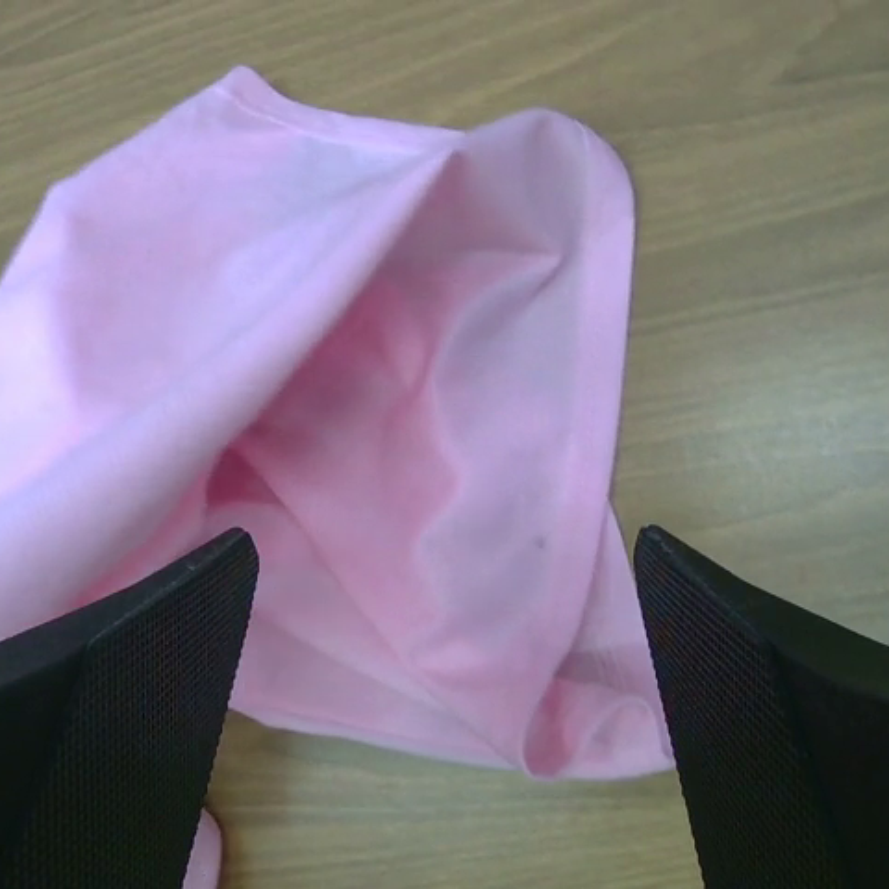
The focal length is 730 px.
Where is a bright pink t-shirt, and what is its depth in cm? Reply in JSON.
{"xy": [410, 352], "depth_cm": 25.9}
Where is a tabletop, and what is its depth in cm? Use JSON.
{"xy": [836, 278], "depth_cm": 23.3}
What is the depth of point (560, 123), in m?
0.251
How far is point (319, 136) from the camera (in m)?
0.281
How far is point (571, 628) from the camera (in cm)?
24.2
